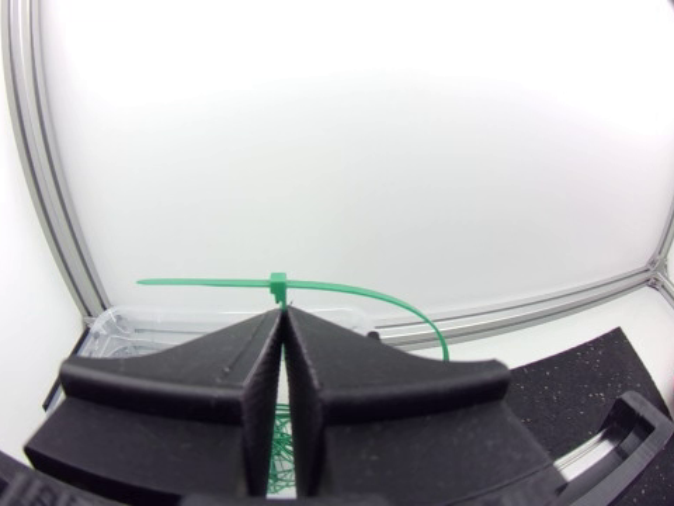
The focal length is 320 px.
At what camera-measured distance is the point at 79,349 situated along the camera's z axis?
0.722ft

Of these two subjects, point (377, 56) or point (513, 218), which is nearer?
point (377, 56)

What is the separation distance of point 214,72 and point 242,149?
94 mm

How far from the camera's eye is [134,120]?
28.7cm

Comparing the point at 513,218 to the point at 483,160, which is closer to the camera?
the point at 483,160

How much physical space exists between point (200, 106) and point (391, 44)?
22.0 centimetres

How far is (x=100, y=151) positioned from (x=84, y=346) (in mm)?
238

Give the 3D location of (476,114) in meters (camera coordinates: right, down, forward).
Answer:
(0.179, -0.164, 0.341)

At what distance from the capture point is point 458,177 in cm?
38.5

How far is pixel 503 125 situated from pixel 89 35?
52.4 centimetres

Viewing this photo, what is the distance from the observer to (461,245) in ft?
1.46

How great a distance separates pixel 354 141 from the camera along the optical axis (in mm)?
344

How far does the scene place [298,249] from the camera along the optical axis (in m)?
0.41

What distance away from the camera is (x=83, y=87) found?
9.81 inches

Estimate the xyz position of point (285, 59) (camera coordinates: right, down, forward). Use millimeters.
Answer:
(-47, -199, 283)

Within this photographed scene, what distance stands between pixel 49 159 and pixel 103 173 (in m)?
0.08

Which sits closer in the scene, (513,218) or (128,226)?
(128,226)

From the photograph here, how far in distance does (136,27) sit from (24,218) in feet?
0.89

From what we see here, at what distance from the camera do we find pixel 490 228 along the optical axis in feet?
1.43

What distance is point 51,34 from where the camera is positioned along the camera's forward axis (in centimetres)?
19.5

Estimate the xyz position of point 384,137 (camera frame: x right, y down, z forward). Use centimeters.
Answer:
(5.7, -13.0, 34.5)
